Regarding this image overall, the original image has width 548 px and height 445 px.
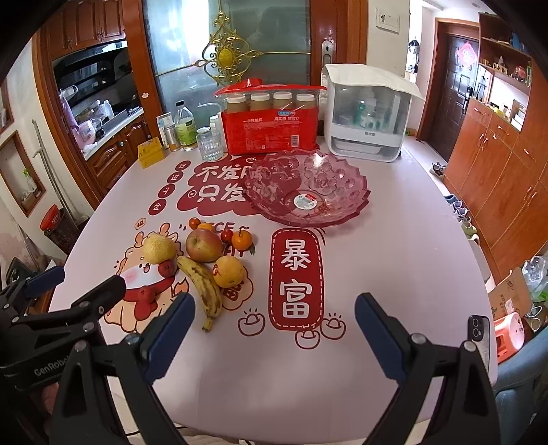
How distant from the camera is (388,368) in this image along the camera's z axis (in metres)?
0.071

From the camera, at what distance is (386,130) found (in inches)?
19.81

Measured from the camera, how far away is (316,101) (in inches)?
20.44

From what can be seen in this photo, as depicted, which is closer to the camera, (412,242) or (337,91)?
(412,242)

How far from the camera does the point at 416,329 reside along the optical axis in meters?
0.277

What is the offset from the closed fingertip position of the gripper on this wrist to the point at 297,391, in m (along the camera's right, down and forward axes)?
(0.032, 0.189, 0.110)

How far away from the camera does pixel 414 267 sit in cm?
35.3

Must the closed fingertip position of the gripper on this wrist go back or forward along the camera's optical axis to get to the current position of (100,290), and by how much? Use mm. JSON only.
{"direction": "back", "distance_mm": 33}

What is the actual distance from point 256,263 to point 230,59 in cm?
68.4

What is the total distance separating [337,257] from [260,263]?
14.6cm

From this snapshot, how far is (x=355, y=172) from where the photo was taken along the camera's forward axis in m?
0.450

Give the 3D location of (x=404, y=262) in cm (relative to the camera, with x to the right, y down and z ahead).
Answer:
(26.2, 5.5, 36.3)

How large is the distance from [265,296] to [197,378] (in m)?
0.181

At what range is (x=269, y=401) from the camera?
9.11 inches

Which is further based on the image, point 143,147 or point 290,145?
point 143,147

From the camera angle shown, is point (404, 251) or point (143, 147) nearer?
point (404, 251)

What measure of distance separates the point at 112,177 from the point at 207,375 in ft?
5.399

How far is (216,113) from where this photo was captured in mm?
680

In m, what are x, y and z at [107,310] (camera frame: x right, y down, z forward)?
(-0.108, 0.048, 0.096)

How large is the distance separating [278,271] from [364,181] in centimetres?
26.8

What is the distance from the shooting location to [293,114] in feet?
1.722

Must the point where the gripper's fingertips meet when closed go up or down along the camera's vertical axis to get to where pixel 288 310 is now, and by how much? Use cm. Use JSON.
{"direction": "down", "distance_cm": 8.5}

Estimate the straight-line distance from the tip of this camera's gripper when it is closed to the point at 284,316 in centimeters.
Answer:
21.0

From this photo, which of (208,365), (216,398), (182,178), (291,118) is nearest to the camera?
(216,398)

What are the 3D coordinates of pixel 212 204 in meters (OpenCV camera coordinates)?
(-0.153, -0.077, 0.491)

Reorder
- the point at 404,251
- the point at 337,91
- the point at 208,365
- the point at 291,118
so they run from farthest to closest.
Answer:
the point at 291,118
the point at 337,91
the point at 404,251
the point at 208,365

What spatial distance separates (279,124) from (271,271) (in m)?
0.426
